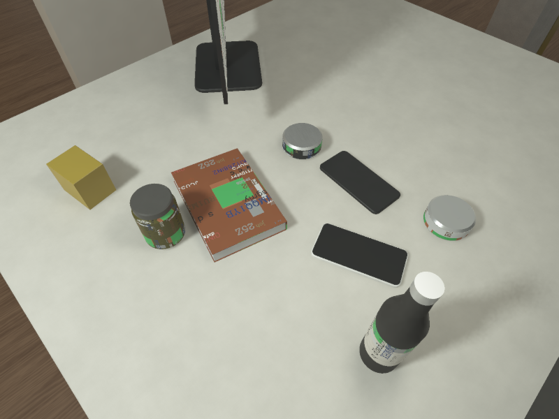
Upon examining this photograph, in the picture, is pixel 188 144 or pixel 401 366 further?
pixel 188 144

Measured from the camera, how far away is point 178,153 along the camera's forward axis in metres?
0.816

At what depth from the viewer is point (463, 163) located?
0.804 meters

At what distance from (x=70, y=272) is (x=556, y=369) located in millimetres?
767

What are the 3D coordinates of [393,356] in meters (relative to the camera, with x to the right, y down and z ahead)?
(0.145, 0.188, 0.484)

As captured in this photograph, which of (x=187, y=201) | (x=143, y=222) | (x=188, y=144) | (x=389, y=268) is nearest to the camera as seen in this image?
(x=143, y=222)

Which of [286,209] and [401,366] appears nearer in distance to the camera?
[401,366]

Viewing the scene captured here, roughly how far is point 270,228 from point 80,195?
1.150 ft

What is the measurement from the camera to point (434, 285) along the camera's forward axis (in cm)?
38.4

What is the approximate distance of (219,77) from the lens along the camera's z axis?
964mm

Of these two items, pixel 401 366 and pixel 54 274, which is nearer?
pixel 401 366

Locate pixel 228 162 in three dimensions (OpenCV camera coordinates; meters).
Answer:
(-0.104, -0.095, 0.764)

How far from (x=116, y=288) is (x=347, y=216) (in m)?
0.427

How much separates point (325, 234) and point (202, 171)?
27.2 cm

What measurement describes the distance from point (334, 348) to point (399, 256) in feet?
0.651

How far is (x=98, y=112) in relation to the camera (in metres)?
0.894

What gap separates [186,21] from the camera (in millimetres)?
2597

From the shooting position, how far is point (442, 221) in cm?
67.1

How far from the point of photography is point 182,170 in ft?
2.461

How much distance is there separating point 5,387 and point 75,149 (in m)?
0.973

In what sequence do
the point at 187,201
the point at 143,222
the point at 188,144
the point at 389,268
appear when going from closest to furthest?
1. the point at 143,222
2. the point at 389,268
3. the point at 187,201
4. the point at 188,144

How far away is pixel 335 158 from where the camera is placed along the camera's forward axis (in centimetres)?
79.9

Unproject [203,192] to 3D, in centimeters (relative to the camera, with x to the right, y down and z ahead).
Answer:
(-14.3, -3.2, 71.6)
